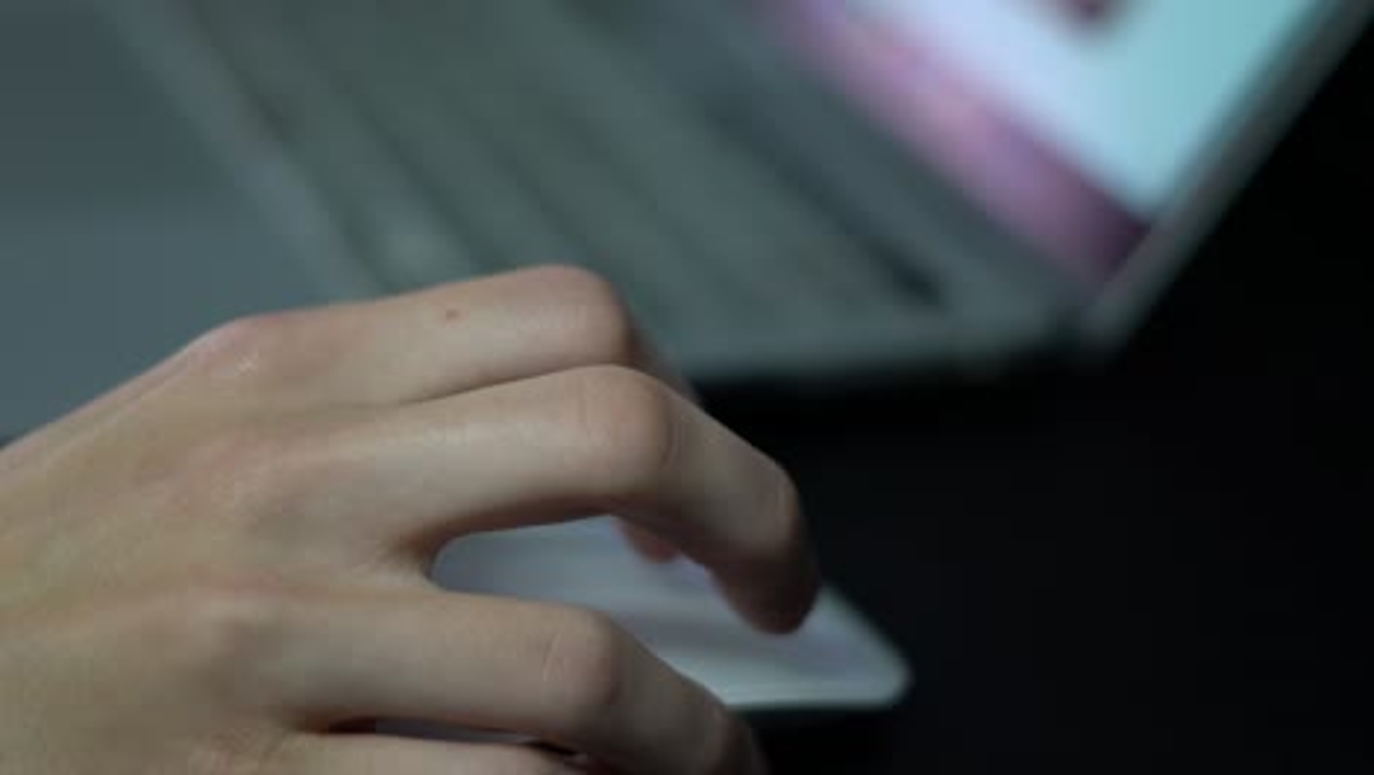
Q1. Camera distance of the white computer mouse at (685, 620)?
Options: 0.164 metres | 0.673 metres | 0.332 metres
A1. 0.332 metres

